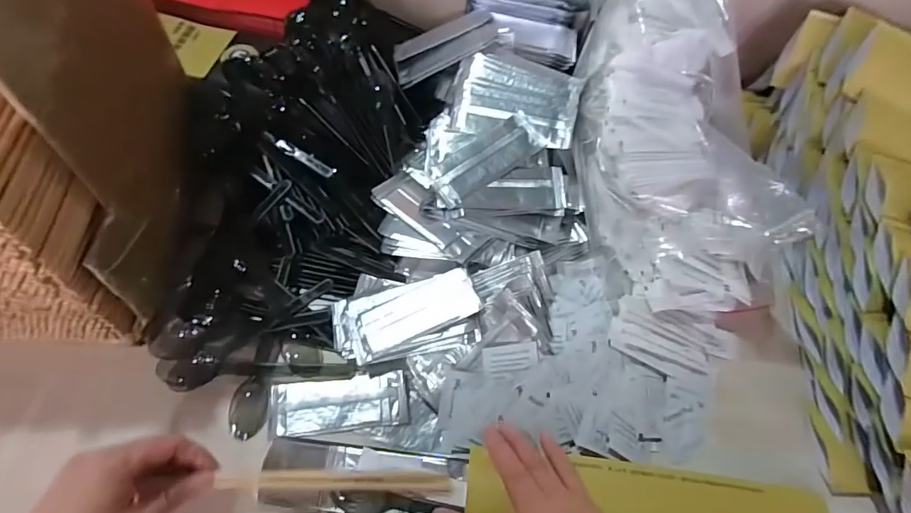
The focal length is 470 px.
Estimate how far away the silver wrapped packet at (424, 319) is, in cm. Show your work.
Edges: (353, 343), (473, 286)
Physical size ≈ 12.4 cm
Size in pixels = √((473 − 353)² + (343 − 286)²) = 133 px
Depth = focal length × physical size ÷ size in pixels = 470 × 12.4 ÷ 133 = 43.8 cm
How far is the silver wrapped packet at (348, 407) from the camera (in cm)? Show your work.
Edges: (272, 413), (408, 397)
Physical size ≈ 12.5 cm
Size in pixels = √((408 − 272)² + (413 − 397)²) = 137 px
Depth = focal length × physical size ÷ size in pixels = 470 × 12.5 ÷ 137 = 42.9 cm
